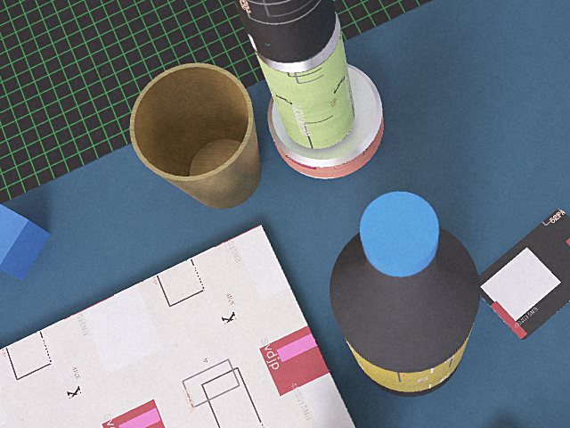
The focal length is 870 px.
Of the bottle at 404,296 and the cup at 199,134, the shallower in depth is the bottle.
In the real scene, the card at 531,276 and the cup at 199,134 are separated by 0.27 meters, point to point.
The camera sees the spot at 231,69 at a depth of 1.63 meters.
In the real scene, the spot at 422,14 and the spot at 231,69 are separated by 0.97 meters, point to point.
